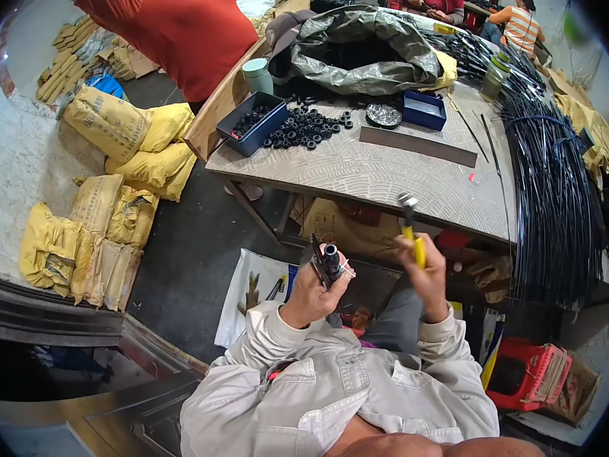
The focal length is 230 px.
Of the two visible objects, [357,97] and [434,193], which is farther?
[357,97]

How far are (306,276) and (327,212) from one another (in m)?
0.803

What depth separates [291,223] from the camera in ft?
3.758

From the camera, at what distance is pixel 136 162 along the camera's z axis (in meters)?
1.182

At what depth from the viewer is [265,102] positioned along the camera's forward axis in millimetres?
488

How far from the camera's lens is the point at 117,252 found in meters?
1.044

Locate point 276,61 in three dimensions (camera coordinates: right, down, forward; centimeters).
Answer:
(-6.9, -44.0, 49.9)

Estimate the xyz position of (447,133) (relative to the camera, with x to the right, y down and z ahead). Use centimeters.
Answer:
(35.3, -23.3, 46.1)

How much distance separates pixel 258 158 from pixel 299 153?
0.292ft

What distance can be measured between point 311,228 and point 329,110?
2.119 feet

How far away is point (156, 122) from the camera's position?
1.211 m

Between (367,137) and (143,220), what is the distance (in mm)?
1382

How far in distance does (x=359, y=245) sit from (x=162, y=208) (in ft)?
4.105

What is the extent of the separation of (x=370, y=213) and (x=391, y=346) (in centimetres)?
63.2

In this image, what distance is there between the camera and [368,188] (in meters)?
0.433

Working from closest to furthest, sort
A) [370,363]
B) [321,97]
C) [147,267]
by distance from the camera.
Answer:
[370,363]
[321,97]
[147,267]

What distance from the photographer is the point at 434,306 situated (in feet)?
1.034

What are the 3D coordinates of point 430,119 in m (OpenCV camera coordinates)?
(0.310, -0.266, 0.467)

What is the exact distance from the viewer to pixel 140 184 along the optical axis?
50.11 inches

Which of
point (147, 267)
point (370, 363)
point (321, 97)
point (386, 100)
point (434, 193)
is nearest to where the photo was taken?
point (370, 363)

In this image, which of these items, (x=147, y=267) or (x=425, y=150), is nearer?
(x=425, y=150)

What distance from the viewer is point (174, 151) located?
1220 millimetres
